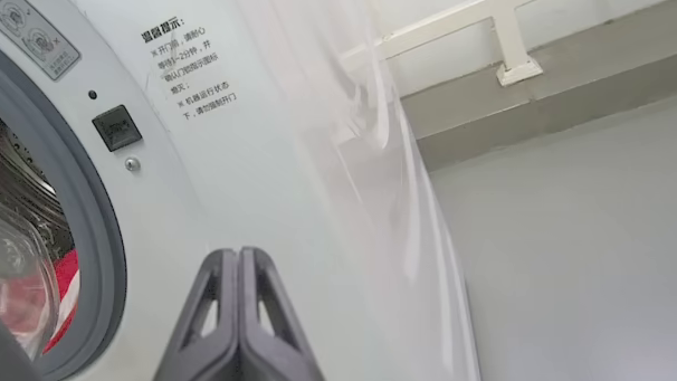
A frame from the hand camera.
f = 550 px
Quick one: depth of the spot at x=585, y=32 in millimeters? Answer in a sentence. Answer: From where the picture was taken, the spot at x=585, y=32 is about 1285mm away.
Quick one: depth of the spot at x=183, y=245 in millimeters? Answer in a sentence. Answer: From where the picture was taken, the spot at x=183, y=245 is about 323mm away.
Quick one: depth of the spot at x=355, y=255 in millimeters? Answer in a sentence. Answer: From where the picture was taken, the spot at x=355, y=255 is about 299mm away.
